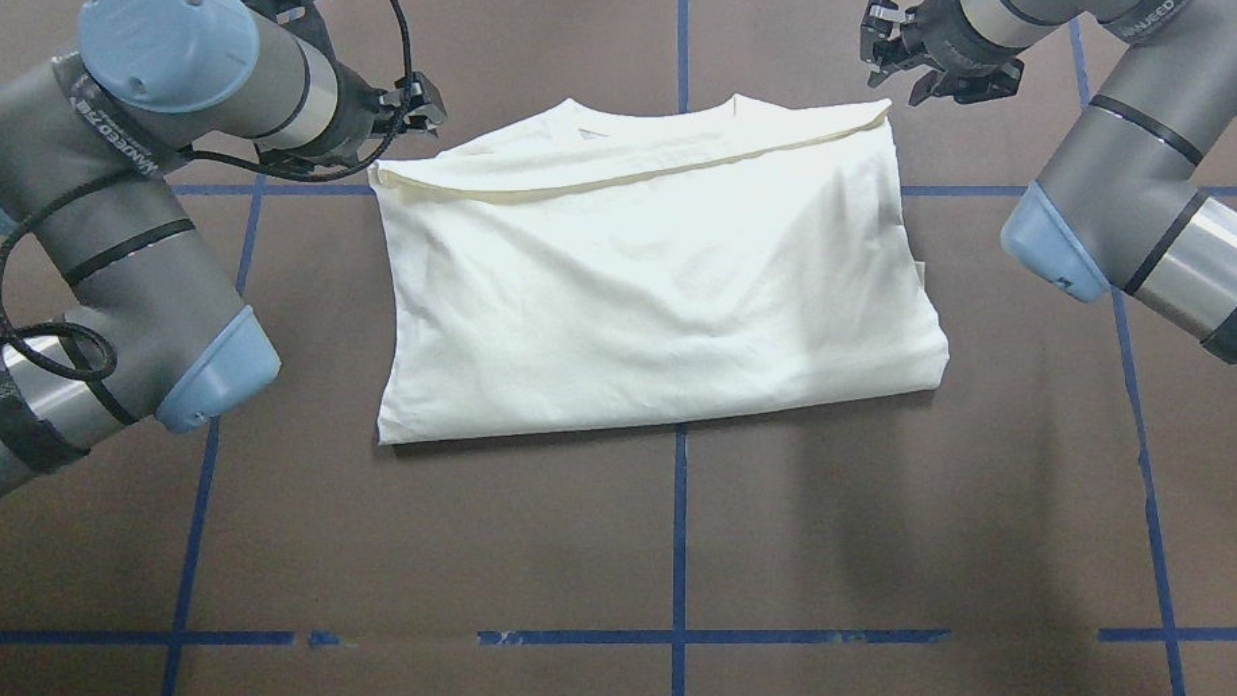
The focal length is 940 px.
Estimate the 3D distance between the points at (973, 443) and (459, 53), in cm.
62.1
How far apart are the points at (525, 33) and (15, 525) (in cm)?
62.9
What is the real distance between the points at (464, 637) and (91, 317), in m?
0.377
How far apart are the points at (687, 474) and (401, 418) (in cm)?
24.5
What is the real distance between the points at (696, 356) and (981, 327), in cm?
26.0
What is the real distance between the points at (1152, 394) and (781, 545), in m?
0.354
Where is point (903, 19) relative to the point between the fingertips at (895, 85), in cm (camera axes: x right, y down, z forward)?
-1.6, -2.5, -11.0
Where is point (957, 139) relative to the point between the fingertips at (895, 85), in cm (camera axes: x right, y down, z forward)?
8.2, 2.9, 10.3
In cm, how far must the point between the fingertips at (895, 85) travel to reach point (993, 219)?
16.9
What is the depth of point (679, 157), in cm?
89.4
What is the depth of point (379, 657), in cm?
74.9
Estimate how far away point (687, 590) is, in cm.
76.8
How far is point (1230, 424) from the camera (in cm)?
82.2
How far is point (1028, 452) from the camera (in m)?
0.817
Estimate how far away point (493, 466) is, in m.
0.808
